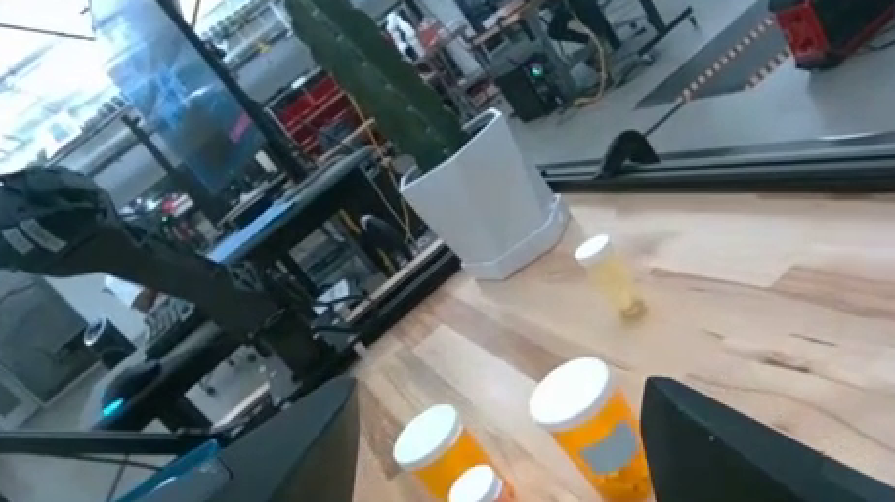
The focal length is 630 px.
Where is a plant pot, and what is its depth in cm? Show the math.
Location: (481, 198)
Edge pixels: (454, 157), (536, 257)
Apparent size = √((536 - 454)² + (257 - 157)²) = 129 px
True size ≈ 13.6 cm
Distance from the camera = focal length × true size / apparent size = 630 × 13.6 / 129 = 66.4 cm
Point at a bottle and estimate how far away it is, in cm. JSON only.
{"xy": [481, 501], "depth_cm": 29.7}
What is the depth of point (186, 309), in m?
1.304
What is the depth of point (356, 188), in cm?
139.0
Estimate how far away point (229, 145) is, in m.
1.283
